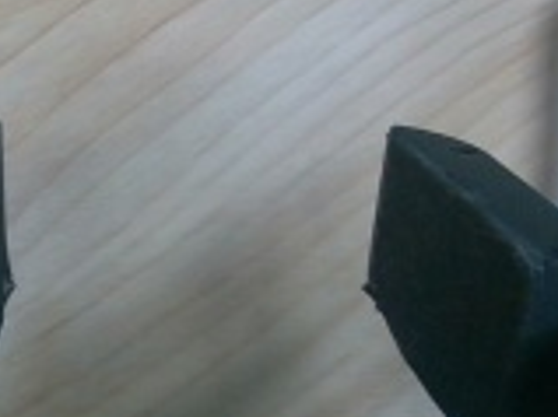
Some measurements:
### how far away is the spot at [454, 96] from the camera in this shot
5.9 inches

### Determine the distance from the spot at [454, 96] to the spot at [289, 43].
1.3 inches

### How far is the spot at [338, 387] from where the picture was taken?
4.9 inches

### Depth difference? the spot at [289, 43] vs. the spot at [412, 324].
2.3 inches

